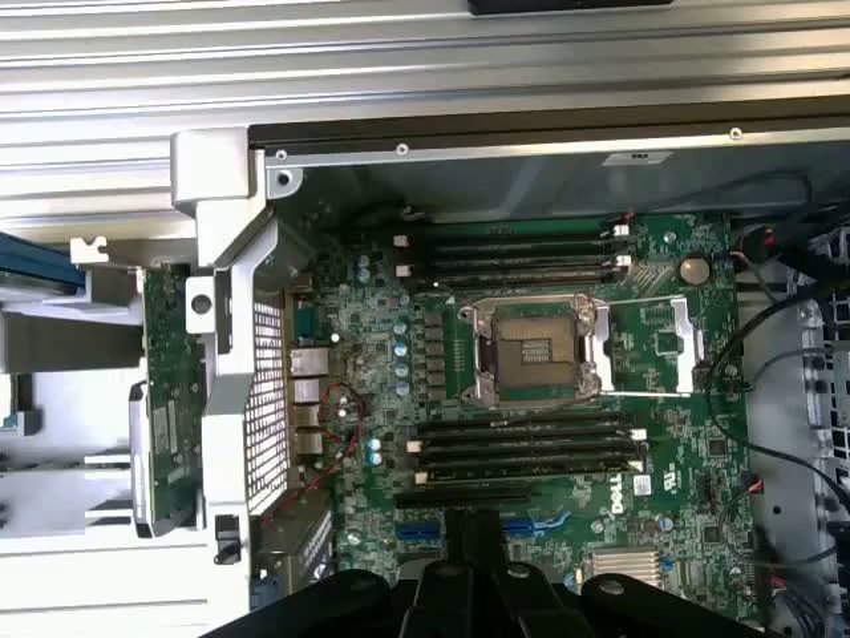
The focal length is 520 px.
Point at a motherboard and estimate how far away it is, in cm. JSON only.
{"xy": [506, 366], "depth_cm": 35.7}
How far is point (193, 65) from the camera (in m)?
0.39
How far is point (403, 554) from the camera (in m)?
0.35
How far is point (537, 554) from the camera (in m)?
0.35
